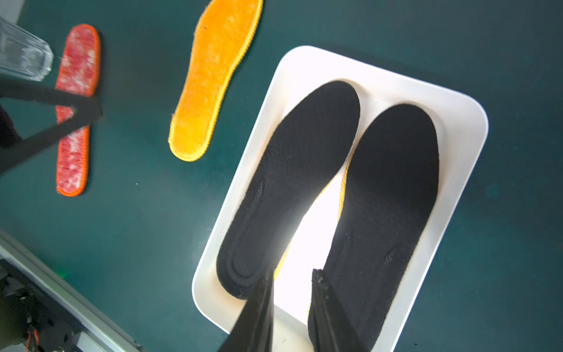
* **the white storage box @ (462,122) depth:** 18 centimetres.
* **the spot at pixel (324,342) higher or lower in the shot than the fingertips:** Lower.
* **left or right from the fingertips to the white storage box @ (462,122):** Right.
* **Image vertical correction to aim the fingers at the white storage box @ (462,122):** Up.
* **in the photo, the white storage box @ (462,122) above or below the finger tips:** Above.
